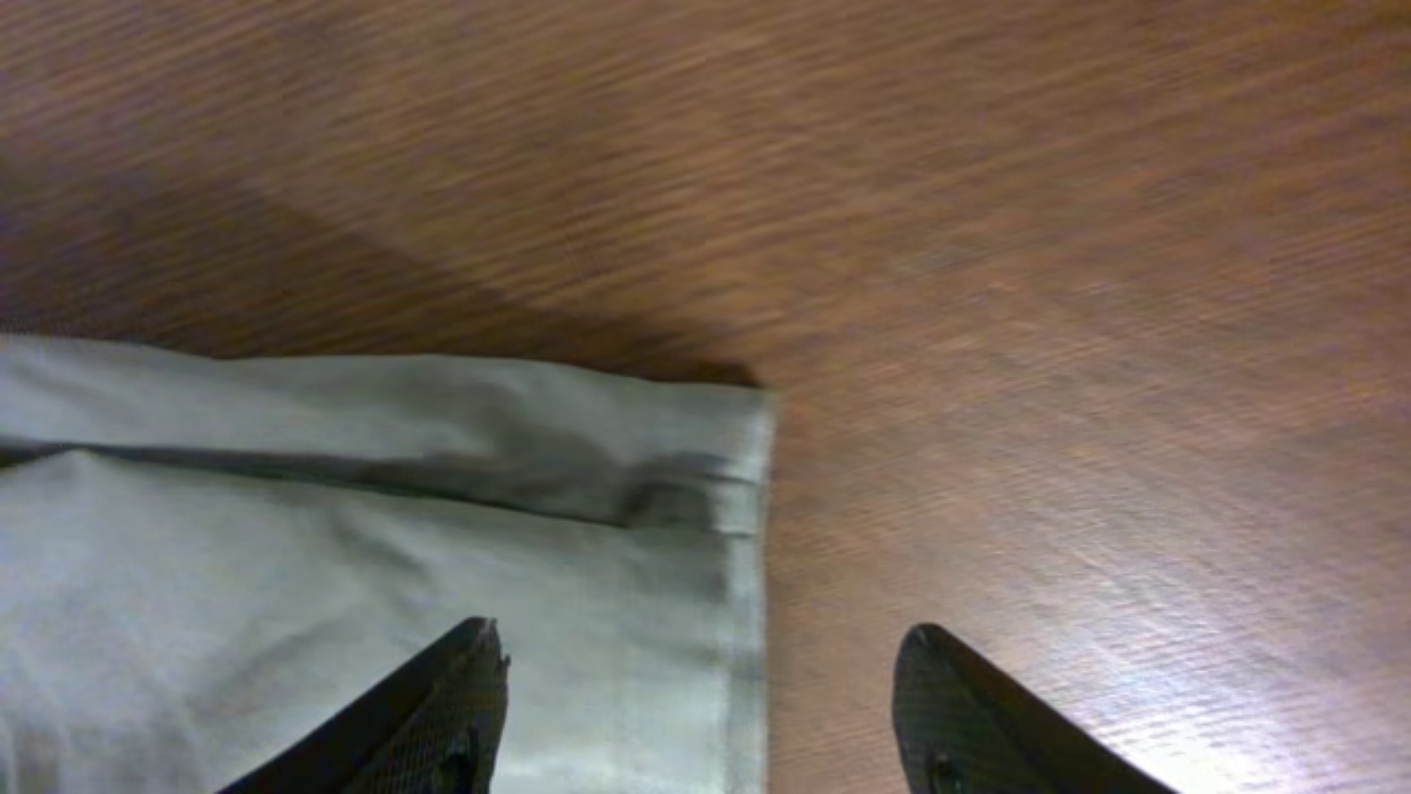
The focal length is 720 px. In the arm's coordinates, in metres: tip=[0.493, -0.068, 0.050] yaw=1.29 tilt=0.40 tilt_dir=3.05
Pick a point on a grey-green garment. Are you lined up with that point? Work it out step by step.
Grey-green garment: at (272, 510)
Spot straight below the gripper: (720, 551)
Error right in the image ≈ -0.100 m
Error up in the image ≈ 0.005 m
Image right, in the arm's axes = (cos(yaw), sin(yaw)) = (cos(1.29), sin(1.29)) = (0.277, 0.961)
Image up, in the arm's axes = (-sin(yaw), cos(yaw)) = (-0.961, 0.277)
Move = error right * image right + error up * image up = -0.100 * (0.277, 0.961) + 0.005 * (-0.961, 0.277) = (-0.033, -0.095) m
Target = tip + move = (0.493, -0.068) + (-0.033, -0.095) = (0.460, -0.163) m
Length of the move = sqrt((-0.033)^2 + (-0.095)^2) = 0.101 m
Lined up (within 0.02 m)? 0.101 >= 0.02, so no
